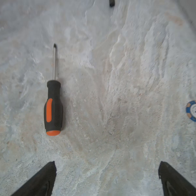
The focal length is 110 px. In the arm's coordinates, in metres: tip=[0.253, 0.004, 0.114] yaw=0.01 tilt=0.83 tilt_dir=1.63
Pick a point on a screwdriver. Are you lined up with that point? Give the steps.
Screwdriver: pixel (54, 105)
Going straight down, the gripper lands at: (112, 155)
Error right in the image ≈ -0.099 m
Error up in the image ≈ 0.072 m
Image right, in the arm's axes = (cos(yaw), sin(yaw)) = (cos(0.01), sin(0.01)) = (1.000, 0.010)
Image up, in the arm's axes = (-sin(yaw), cos(yaw)) = (-0.010, 1.000)
Move = error right × image right + error up × image up = -0.099 × (1.000, 0.010) + 0.072 × (-0.010, 1.000) = (-0.100, 0.071) m
Target = tip + move = (0.253, 0.004) + (-0.100, 0.071) = (0.153, 0.075) m
Length of the move = √((-0.100)² + 0.071²) = 0.123 m
Lined up (within 0.02 m)? 0.123 ≥ 0.02, so no
